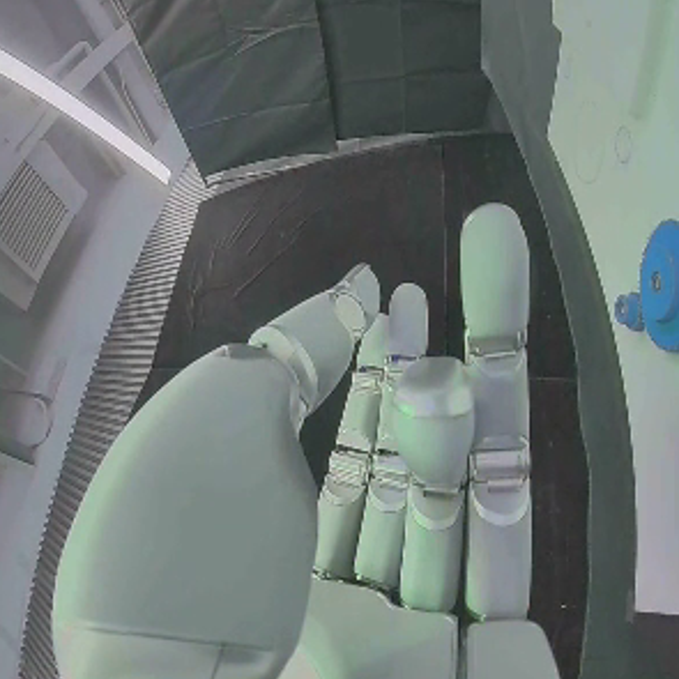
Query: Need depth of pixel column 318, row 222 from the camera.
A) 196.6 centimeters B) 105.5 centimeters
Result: B
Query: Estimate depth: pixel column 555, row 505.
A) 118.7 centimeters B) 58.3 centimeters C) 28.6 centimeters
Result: B
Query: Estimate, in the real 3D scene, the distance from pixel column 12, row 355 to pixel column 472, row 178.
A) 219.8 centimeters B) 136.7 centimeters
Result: A
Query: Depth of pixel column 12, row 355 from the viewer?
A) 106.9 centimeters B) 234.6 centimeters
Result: A
